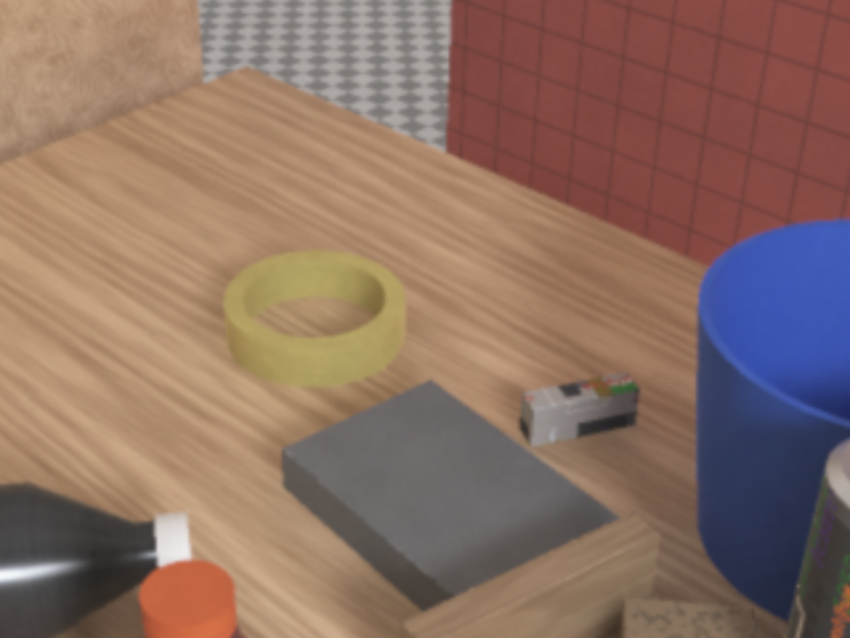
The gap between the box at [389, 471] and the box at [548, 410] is 2.3 cm.
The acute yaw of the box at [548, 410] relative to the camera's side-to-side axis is 20 deg.
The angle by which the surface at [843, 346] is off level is 83 deg.
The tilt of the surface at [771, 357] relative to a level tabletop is 83 deg.
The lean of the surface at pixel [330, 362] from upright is 1 deg.
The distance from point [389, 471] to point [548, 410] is 9.2 cm.
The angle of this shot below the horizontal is 34 deg.
